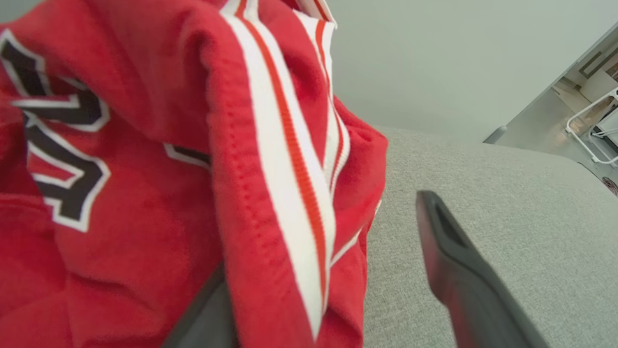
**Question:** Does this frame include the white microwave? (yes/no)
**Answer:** No

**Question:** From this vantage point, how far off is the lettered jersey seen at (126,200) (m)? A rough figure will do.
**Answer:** 0.11 m or so.

